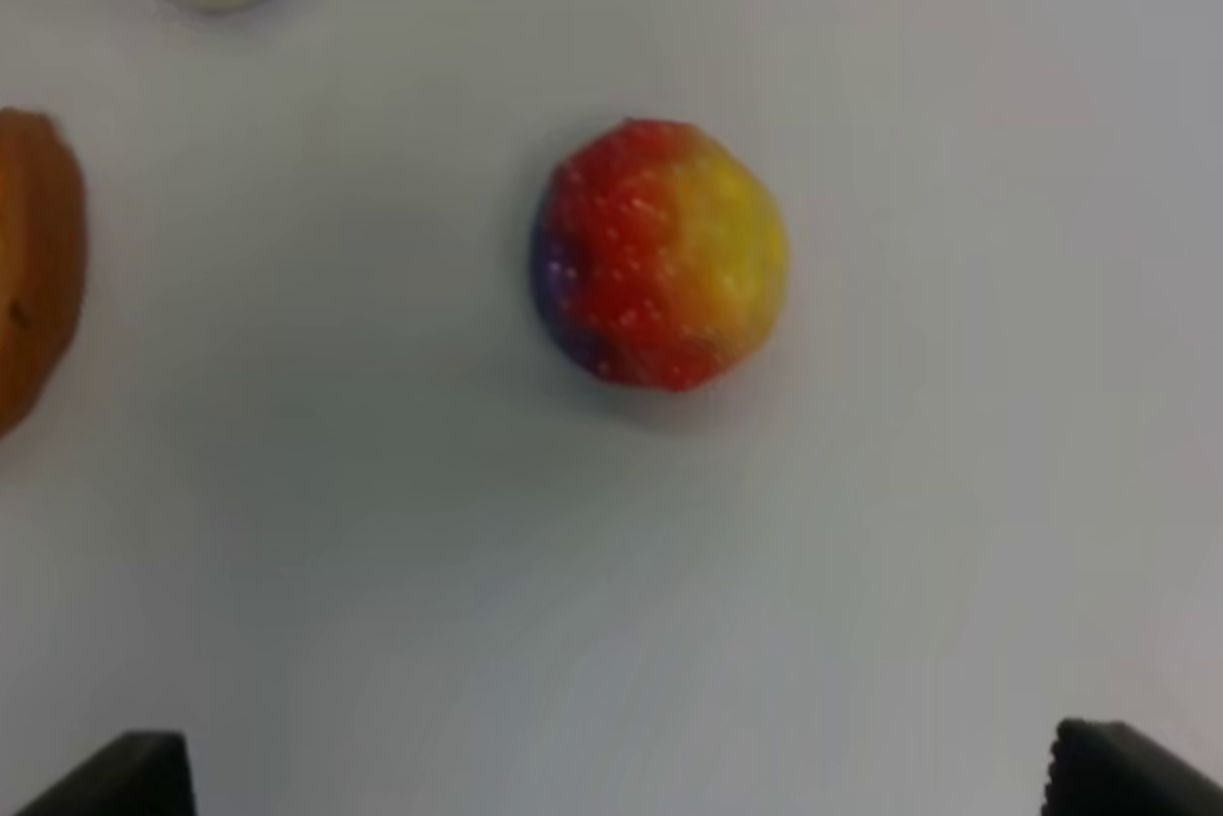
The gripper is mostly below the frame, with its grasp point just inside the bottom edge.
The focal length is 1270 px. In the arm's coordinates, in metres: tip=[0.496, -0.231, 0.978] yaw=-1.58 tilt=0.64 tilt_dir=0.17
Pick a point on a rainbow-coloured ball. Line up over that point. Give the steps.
Rainbow-coloured ball: at (660, 251)
Spot straight below the gripper: (701, 801)
Error right in the image ≈ -0.005 m
Error up in the image ≈ 0.129 m
Image right, in the arm's axes = (cos(yaw), sin(yaw)) = (cos(-1.58), sin(-1.58)) = (-0.009, -1.000)
Image up, in the arm's axes = (-sin(yaw), cos(yaw)) = (1.000, -0.009)
Move = error right · image right + error up · image up = -0.005 · (-0.009, -1.000) + 0.129 · (1.000, -0.009) = (0.129, 0.004) m
Goal = tip + move = (0.496, -0.231) + (0.129, 0.004) = (0.625, -0.227) m
Distance to move = √(0.129² + 0.004²) = 0.129 m
Already lined up (within 0.02 m)? 0.129 ≥ 0.02, so no
